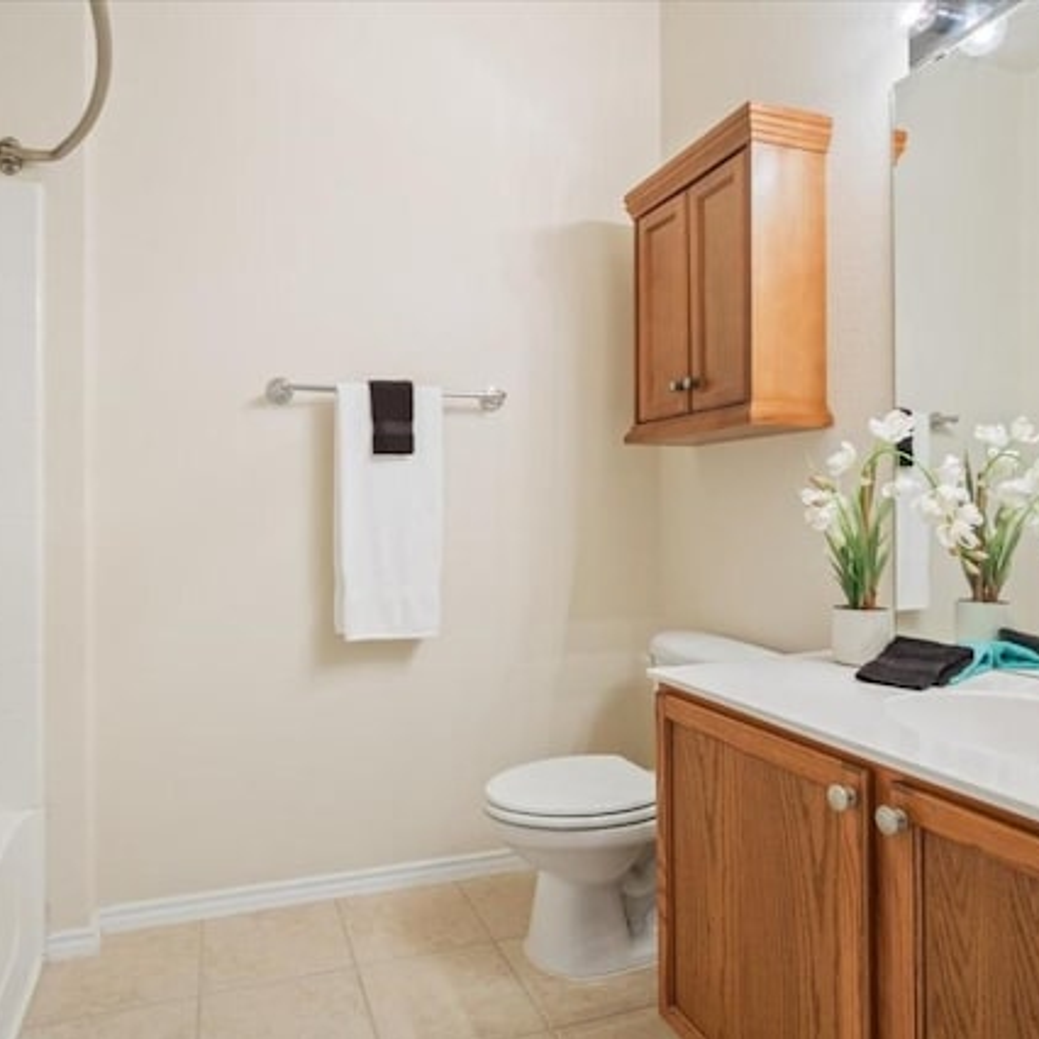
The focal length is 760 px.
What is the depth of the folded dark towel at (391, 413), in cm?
209.6
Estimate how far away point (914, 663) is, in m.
1.36
